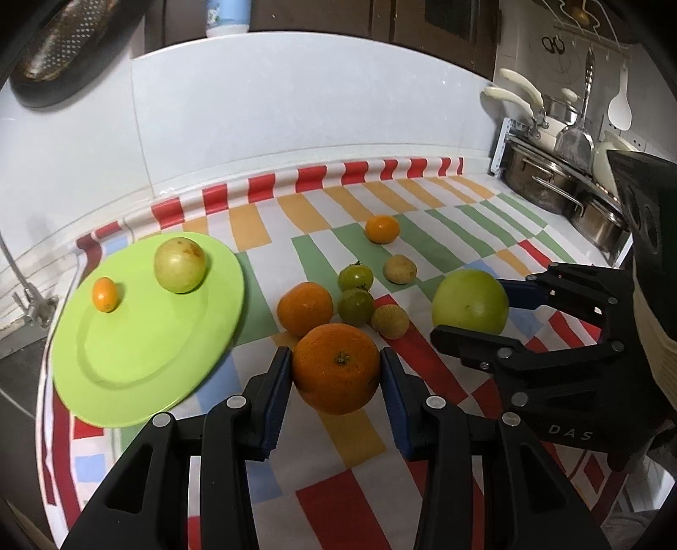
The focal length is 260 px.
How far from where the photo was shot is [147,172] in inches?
10.00

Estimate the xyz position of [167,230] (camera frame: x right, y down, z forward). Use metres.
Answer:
(-0.230, -0.078, 0.296)

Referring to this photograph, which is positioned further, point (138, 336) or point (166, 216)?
point (166, 216)

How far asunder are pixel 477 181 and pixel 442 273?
1.160ft

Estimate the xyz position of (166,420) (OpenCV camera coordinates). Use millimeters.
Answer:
(-54, 42, 62)

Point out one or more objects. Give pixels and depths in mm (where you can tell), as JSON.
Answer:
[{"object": "strainer", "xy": [55, 46]}, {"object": "checked cloth", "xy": [338, 440], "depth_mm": 139}]

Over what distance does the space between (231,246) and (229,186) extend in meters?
0.10

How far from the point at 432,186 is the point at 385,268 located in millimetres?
281

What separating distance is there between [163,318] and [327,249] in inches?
6.94

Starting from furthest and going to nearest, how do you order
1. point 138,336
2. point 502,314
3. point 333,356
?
point 138,336 > point 502,314 > point 333,356

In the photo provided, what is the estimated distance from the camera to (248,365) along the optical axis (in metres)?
0.17

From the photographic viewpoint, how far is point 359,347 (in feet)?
0.35

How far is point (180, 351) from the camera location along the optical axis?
0.17 meters

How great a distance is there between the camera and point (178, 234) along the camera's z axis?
0.824ft

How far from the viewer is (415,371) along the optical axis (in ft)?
0.57

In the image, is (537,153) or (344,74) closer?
(344,74)

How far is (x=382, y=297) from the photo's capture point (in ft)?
0.74

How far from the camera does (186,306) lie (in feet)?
0.66
